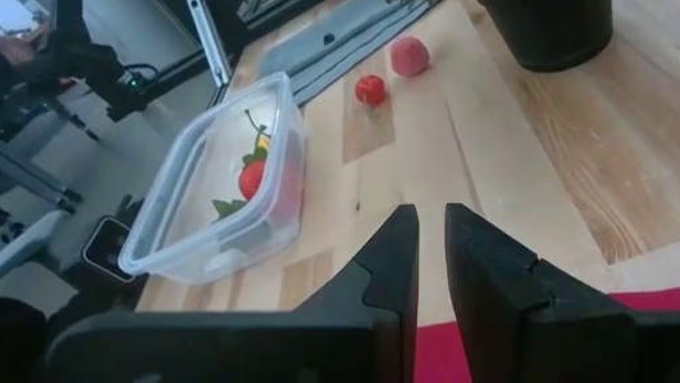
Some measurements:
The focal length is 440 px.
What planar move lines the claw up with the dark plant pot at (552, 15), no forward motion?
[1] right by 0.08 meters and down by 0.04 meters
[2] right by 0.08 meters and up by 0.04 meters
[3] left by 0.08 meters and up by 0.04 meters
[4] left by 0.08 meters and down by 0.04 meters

2

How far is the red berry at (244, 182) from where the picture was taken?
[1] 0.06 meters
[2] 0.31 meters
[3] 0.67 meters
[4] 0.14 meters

2

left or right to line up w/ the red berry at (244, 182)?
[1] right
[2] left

2

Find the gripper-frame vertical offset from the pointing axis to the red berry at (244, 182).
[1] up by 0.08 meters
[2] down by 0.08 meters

2

